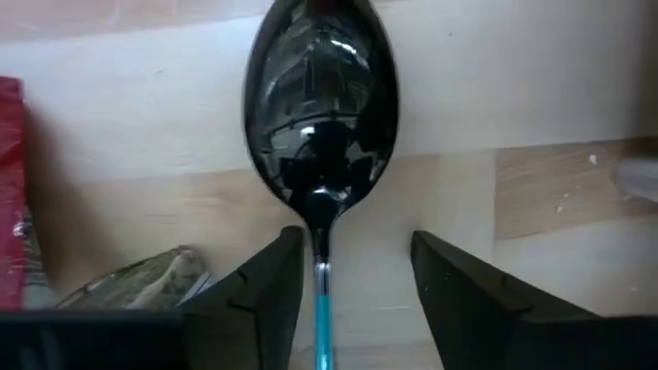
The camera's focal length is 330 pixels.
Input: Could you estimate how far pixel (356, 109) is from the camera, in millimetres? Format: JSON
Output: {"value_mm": 86}
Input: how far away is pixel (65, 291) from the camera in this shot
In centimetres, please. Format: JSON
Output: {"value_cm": 12.1}
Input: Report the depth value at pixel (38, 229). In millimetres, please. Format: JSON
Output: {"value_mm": 115}
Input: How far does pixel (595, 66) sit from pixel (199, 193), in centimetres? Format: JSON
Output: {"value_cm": 12.5}
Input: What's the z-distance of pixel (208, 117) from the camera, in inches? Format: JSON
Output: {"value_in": 4.1}
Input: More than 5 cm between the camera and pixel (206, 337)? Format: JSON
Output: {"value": false}
